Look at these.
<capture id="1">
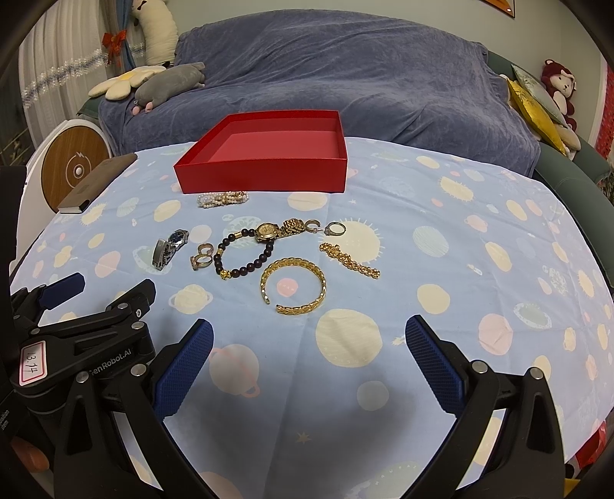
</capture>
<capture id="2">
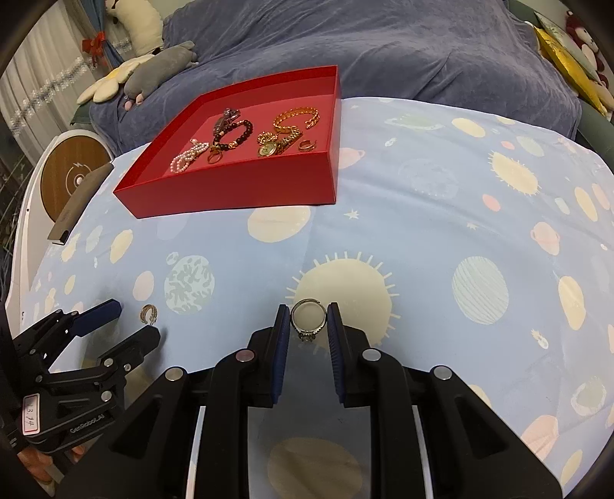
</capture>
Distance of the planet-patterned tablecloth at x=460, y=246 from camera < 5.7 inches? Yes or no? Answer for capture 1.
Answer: no
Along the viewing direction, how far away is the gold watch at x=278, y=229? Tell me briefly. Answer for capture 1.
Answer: Approximately 9.7 inches.
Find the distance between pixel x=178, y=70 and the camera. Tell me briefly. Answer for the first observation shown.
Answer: 33.6 inches from the camera.
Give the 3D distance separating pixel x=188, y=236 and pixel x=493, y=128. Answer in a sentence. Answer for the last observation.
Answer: I get 15.4 inches.
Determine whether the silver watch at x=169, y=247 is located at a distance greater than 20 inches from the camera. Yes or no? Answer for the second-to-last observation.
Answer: no
